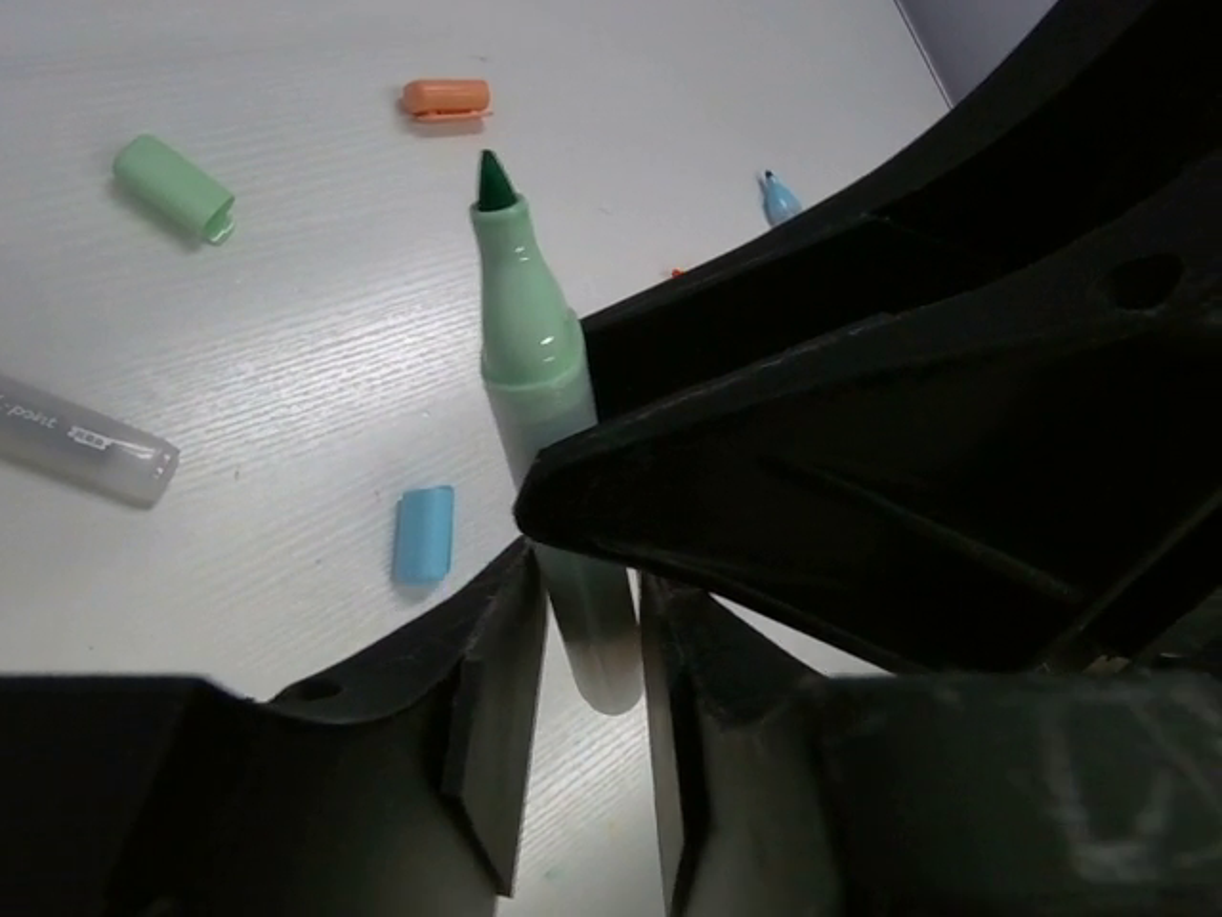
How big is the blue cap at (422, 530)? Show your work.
True size: about 4.0 cm
Opposite edges: (420, 582), (425, 489)
Apparent size = sqrt((425 - 420)^2 + (582 - 489)^2) = 93 px
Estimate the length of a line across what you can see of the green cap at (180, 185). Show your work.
True size: about 2.6 cm
Opposite edges: (157, 216), (195, 166)
Apparent size = sqrt((195 - 157)^2 + (216 - 166)^2) = 63 px
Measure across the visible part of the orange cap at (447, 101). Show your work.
True size: about 4.5 cm
Opposite edges: (400, 101), (489, 101)
Apparent size = 489 - 400 = 89 px
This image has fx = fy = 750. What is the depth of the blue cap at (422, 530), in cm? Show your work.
Depth = focal length * true size / apparent size = 750 * 4.0 / 93 = 32.3 cm
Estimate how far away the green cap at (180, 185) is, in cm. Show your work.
Depth = focal length * true size / apparent size = 750 * 2.6 / 63 = 31.0 cm
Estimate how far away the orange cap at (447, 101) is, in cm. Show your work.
Depth = focal length * true size / apparent size = 750 * 4.5 / 89 = 37.9 cm
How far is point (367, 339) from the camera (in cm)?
33.9
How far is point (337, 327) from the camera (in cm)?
33.3
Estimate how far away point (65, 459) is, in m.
0.263
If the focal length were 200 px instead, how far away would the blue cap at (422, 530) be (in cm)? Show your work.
Depth = focal length * true size / apparent size = 200 * 4.0 / 93 = 8.6 cm
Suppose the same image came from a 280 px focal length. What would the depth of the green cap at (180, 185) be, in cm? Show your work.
Depth = focal length * true size / apparent size = 280 * 2.6 / 63 = 11.6 cm
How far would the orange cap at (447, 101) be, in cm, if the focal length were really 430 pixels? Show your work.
Depth = focal length * true size / apparent size = 430 * 4.5 / 89 = 21.7 cm
